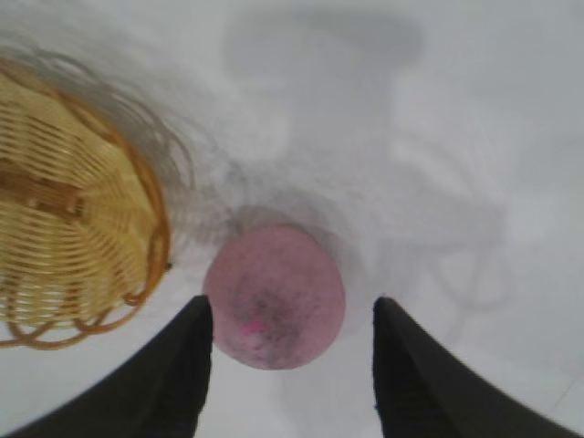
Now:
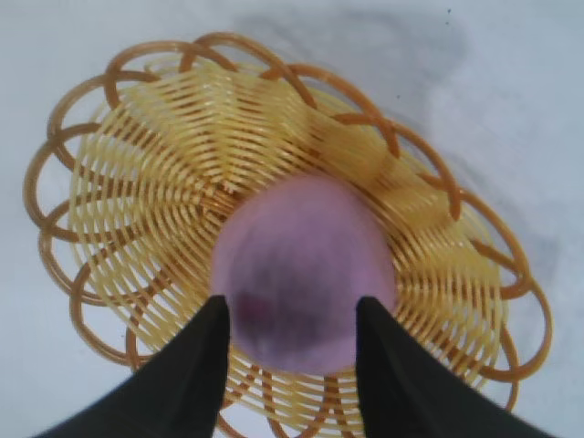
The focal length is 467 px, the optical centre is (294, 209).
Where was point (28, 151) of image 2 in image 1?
out of view
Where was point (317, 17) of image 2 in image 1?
out of view
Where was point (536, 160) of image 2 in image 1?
[180, 71]
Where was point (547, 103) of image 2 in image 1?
[175, 24]
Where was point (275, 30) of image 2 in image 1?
out of view
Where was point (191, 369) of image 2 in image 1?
on the gripper
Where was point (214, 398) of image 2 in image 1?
on the gripper
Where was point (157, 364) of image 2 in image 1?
on the gripper
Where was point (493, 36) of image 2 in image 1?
out of view
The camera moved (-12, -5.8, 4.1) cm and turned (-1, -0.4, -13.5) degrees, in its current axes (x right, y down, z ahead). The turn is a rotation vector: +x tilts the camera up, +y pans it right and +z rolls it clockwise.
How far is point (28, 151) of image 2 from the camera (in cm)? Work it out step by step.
Match in image 1: out of view, so can't triangulate
Depth ~ 20.9 cm
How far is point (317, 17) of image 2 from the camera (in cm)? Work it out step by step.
Match in image 1: out of view, so can't triangulate
Depth ~ 17.5 cm
